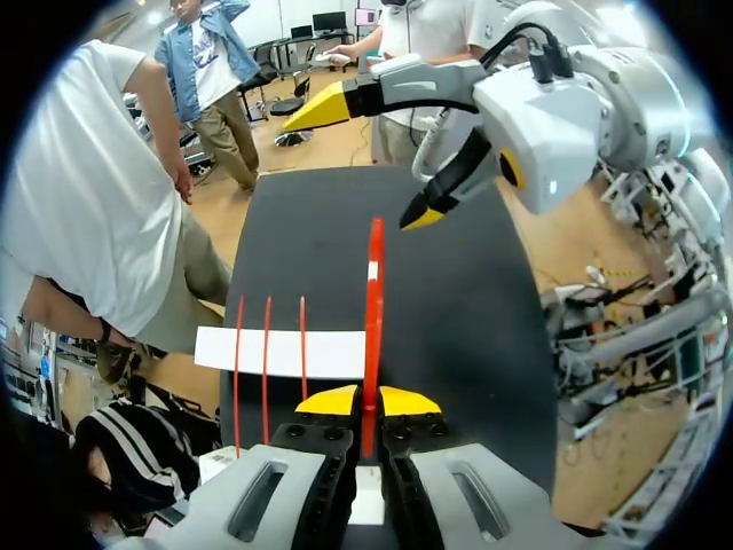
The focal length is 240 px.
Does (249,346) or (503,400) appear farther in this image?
(503,400)

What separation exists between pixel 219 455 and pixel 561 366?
54.78 inches

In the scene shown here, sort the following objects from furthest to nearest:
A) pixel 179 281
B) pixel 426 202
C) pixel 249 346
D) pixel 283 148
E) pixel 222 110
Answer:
pixel 283 148, pixel 222 110, pixel 179 281, pixel 249 346, pixel 426 202

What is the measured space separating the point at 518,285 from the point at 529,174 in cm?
46.1

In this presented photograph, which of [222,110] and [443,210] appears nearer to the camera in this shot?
[443,210]

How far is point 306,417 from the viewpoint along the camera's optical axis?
7.3cm

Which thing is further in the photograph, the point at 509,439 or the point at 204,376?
the point at 204,376

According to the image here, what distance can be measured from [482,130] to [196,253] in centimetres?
65.5

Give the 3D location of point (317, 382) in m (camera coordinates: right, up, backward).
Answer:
(-0.094, -0.171, -0.390)

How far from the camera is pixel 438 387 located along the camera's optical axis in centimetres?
39.0

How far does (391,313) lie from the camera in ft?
1.463

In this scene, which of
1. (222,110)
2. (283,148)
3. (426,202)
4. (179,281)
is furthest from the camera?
(283,148)

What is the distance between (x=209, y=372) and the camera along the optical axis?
108.9 cm

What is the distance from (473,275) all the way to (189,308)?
685 mm

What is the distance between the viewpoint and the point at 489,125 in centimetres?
11.1

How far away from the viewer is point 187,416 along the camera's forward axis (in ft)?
1.853

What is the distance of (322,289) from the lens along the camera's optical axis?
1.515 feet

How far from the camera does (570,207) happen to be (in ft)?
5.606

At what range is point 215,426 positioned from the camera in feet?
2.180

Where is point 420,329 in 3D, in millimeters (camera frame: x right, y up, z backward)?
(90, -85, -434)

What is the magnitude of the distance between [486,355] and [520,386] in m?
0.106

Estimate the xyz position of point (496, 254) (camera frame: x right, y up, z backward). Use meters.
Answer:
(0.288, 0.066, -0.507)

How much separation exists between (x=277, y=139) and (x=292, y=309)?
2.182 metres
